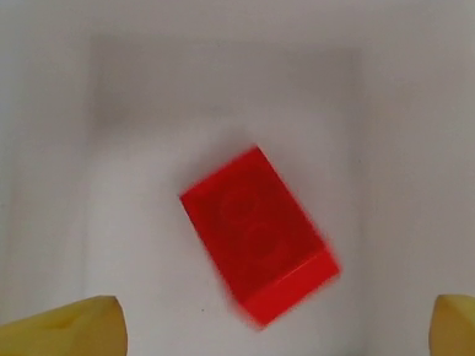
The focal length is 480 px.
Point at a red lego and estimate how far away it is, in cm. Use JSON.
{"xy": [258, 235], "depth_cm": 14.3}
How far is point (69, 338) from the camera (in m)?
0.074
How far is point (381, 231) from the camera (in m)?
0.168
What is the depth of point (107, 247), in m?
0.162
